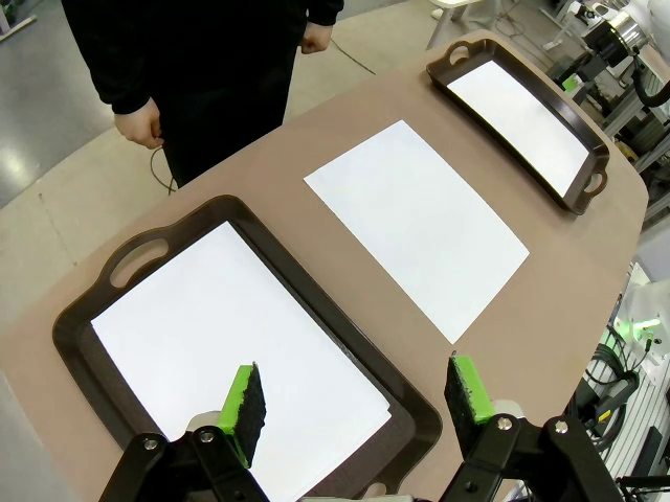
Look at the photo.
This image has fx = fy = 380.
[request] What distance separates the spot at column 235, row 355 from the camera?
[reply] The spot at column 235, row 355 sits 0.402 m from the camera.
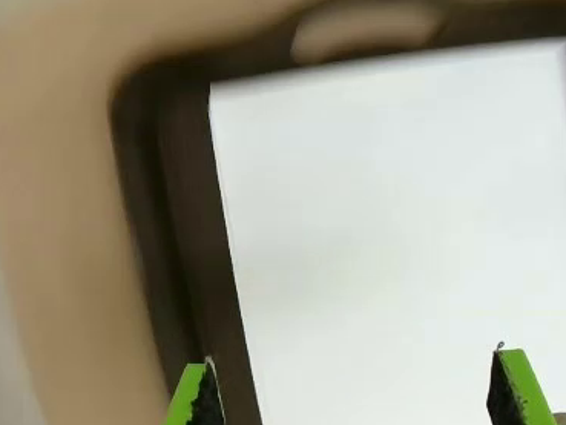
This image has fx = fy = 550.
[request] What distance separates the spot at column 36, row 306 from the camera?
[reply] The spot at column 36, row 306 sits 0.316 m from the camera.
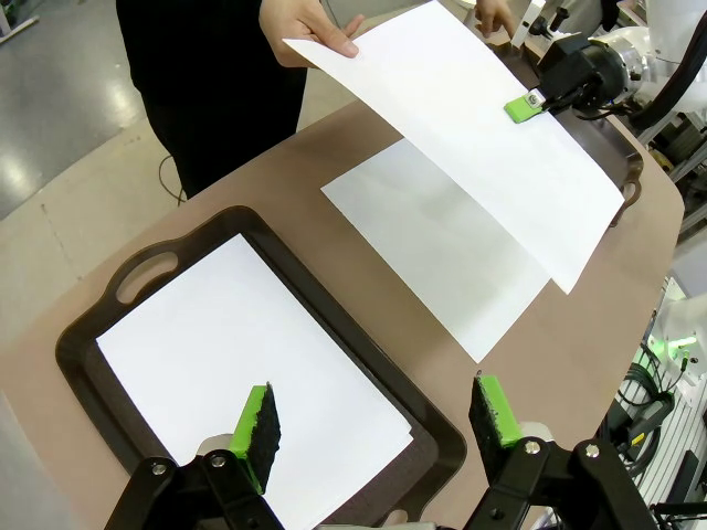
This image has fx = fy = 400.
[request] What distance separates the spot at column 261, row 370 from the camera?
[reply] The spot at column 261, row 370 sits 0.407 m from the camera.
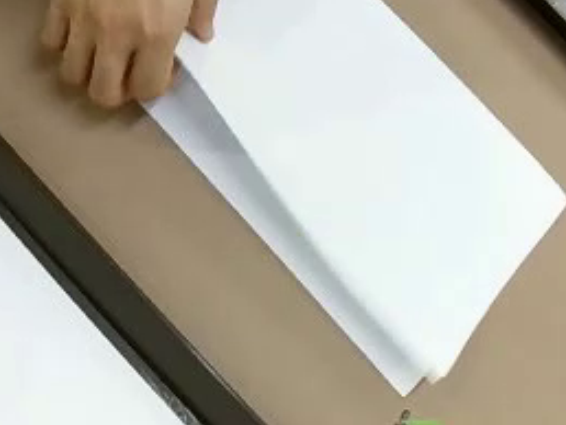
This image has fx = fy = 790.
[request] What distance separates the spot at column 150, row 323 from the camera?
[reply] The spot at column 150, row 323 sits 0.419 m from the camera.
